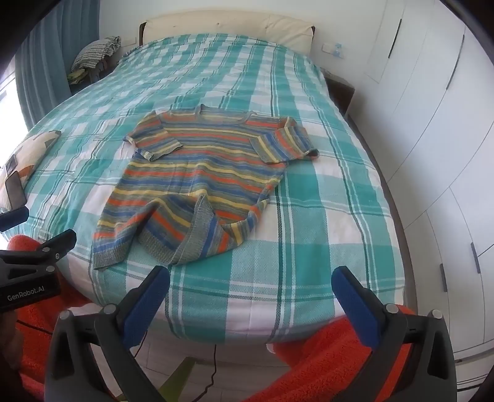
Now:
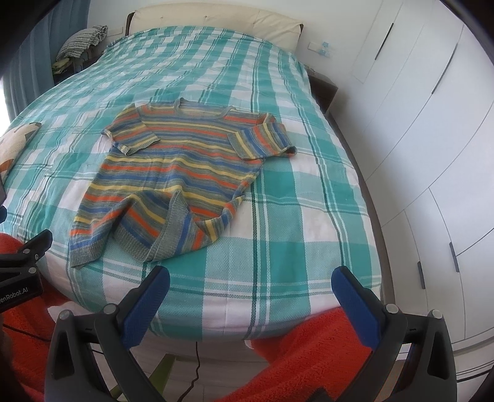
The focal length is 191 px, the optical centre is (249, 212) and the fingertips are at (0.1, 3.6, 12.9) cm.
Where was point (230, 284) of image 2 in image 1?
[255, 287]
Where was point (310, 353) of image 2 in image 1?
[333, 356]
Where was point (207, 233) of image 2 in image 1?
[233, 236]
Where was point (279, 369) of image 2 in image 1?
[301, 373]
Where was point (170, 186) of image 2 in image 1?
[194, 191]
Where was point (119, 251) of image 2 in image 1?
[144, 254]
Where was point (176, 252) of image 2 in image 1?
[202, 254]
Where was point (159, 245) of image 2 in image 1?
[185, 248]
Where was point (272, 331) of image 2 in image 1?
[296, 335]
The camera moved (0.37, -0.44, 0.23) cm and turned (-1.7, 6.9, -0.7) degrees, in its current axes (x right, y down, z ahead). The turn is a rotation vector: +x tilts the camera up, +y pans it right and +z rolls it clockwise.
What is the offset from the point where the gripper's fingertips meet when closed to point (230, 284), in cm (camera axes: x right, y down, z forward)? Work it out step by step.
In image 1: (255, 287)
Lens distortion: small
Without the rotation = (255, 287) rotated by (1.7, -6.9, 0.7) degrees = (231, 281)
Shift in y = 281 − 284 = -3 px, too small to triangulate
Estimated depth ≈ 28.1 cm
Right of the camera ≈ -3.0 cm
Down from the camera ≈ 11.2 cm
From the fingertips = (right, down, depth) − fingertips = (-3.0, 11.2, 28.1) − (0.1, 3.6, 12.9) = (-3.1, 7.6, 15.2) cm
Would closing now pinch that exact spot? no
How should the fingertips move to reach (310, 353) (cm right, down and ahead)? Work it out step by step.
In image 1: (333, 356)
Lens distortion: too large to triangulate
Estimated depth ≈ 21.2 cm
Right of the camera ≈ 8.9 cm
Down from the camera ≈ 20.5 cm
From the fingertips = (right, down, depth) − fingertips = (8.9, 20.5, 21.2) − (0.1, 3.6, 12.9) = (8.8, 16.9, 8.3) cm
Would closing now pinch that exact spot? no
